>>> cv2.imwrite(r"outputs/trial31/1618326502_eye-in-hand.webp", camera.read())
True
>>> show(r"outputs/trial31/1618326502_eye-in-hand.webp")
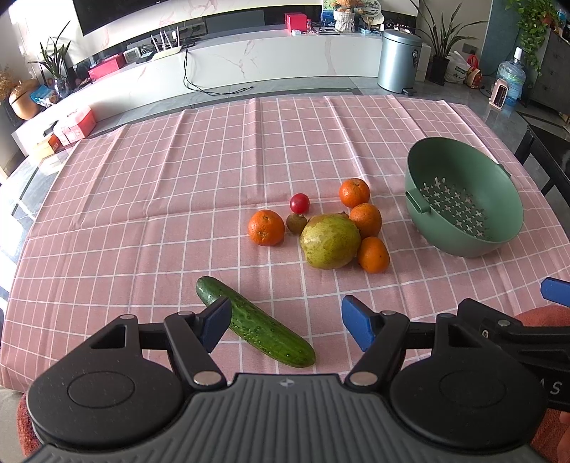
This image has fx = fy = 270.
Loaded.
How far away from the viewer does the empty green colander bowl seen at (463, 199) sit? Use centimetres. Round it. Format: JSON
{"estimate_cm": 37}
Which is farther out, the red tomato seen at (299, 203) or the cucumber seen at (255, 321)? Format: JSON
{"estimate": "red tomato"}
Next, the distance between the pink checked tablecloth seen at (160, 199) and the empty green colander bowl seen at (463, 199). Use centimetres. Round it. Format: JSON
{"estimate_cm": 50}
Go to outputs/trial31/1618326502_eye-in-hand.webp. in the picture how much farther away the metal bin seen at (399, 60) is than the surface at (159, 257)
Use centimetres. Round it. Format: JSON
{"estimate_cm": 86}
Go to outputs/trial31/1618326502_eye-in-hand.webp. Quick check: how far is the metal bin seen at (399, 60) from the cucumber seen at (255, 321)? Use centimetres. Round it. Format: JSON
{"estimate_cm": 163}
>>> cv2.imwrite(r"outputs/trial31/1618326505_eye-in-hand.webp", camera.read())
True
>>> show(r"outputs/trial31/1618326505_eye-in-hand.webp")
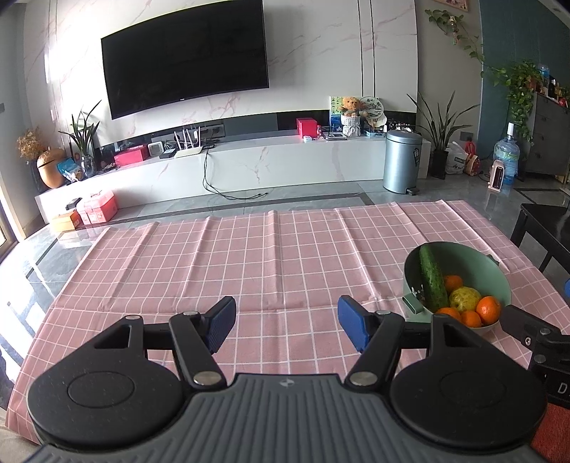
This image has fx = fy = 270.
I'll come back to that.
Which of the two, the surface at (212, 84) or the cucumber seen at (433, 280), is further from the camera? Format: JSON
{"estimate": "surface at (212, 84)"}
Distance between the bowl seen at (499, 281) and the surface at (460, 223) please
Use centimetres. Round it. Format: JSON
{"estimate_cm": 31}
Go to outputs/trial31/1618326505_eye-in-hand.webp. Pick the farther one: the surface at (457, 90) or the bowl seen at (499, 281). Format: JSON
{"estimate": "surface at (457, 90)"}
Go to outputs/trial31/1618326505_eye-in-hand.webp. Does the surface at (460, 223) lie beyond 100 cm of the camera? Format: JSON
{"estimate": false}
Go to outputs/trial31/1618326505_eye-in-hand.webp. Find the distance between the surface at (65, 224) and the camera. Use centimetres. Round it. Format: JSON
{"estimate_cm": 157}
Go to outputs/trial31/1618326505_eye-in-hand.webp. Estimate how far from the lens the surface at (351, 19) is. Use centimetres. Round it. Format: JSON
{"estimate_cm": 137}
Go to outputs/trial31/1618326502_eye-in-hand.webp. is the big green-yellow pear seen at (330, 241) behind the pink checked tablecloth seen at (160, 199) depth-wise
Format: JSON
{"estimate": false}
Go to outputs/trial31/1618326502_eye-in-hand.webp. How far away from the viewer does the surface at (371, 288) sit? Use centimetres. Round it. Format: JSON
{"estimate_cm": 30}
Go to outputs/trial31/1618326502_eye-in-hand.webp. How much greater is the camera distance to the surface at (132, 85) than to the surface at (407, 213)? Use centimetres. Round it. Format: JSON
{"estimate_cm": 96}
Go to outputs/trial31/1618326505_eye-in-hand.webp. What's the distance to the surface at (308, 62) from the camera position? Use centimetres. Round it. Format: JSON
{"estimate_cm": 157}
